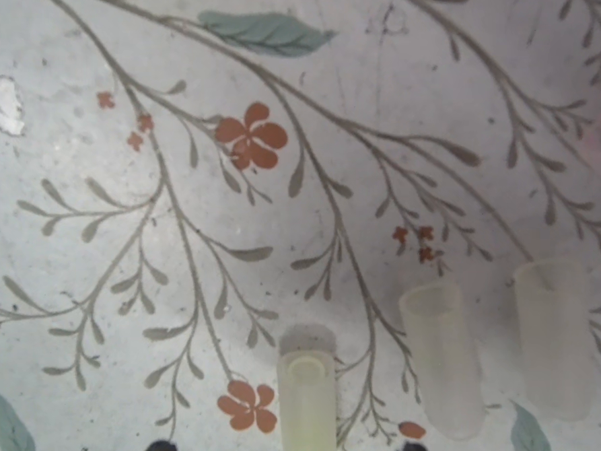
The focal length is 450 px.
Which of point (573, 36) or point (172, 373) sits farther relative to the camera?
point (172, 373)

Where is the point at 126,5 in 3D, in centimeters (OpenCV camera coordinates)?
(-3.7, -4.4, 9.4)

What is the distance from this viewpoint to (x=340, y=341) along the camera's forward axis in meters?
0.125

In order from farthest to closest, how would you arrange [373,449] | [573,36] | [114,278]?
[373,449], [114,278], [573,36]

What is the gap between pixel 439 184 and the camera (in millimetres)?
109

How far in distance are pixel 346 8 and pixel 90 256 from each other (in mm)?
84

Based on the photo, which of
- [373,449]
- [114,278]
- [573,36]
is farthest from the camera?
[373,449]

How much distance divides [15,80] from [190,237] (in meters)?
0.051

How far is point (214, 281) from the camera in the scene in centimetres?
11.8

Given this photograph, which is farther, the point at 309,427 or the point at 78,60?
the point at 309,427

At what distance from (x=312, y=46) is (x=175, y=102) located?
33mm

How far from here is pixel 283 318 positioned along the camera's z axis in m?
0.122

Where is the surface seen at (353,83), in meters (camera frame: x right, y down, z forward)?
(0.012, -0.030, 0.100)

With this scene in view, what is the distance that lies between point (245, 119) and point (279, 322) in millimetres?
52

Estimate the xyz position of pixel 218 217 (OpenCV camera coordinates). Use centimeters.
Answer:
(-2.0, -0.2, 11.1)

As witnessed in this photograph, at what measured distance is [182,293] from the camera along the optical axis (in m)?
0.119

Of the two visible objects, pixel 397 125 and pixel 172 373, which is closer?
pixel 397 125

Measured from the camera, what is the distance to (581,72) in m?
0.100

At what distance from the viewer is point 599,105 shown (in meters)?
0.102

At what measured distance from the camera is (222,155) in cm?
10.6

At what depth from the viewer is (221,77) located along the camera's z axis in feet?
0.326

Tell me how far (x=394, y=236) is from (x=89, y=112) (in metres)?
0.078

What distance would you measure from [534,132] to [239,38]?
0.070 m
